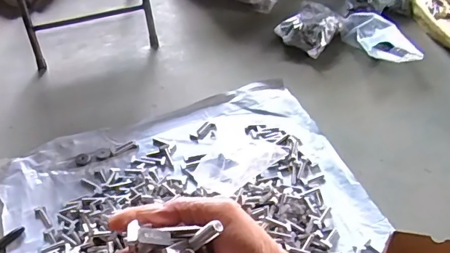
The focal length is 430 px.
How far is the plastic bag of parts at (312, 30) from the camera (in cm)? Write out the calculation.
Opposite edges: (323, 5), (289, 46)
Actual size: about 14.6 cm
Size in pixels = sqrt((323 - 289)^2 + (46 - 5)^2) = 53 px
Depth = focal length * actual size / size in pixels = 430 * 14.6 / 53 = 118.5 cm
